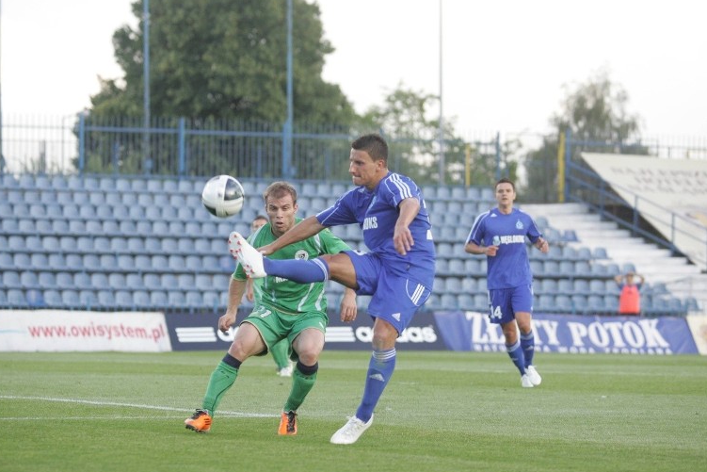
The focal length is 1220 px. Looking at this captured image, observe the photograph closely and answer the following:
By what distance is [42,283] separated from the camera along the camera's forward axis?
29.5m

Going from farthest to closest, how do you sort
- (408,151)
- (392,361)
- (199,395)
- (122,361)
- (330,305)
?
(408,151), (330,305), (122,361), (199,395), (392,361)

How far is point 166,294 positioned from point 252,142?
890cm

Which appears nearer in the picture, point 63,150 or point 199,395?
point 199,395

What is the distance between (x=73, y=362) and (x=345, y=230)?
13194mm

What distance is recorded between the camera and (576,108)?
2810 inches

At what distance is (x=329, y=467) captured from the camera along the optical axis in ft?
23.8

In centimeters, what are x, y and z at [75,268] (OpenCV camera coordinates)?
(-679, 78, 2987)

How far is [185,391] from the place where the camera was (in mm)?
13687

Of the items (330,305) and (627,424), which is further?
(330,305)

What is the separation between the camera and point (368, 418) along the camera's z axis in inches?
339

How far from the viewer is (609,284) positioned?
33412mm

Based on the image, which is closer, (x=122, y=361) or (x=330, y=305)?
(x=122, y=361)

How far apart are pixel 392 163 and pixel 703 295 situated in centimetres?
1265

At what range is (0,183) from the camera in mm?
32041

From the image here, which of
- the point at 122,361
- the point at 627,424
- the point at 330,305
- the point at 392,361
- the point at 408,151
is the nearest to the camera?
the point at 392,361

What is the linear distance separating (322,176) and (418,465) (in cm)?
3120

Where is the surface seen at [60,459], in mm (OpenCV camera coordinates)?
(-1761, 1342, 7360)

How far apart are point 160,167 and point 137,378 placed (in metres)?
20.4

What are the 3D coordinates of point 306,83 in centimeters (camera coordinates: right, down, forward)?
(-210, -679, 5443)

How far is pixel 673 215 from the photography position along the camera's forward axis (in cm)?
3686

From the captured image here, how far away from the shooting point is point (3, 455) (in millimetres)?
7521

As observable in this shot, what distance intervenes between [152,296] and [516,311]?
15166mm
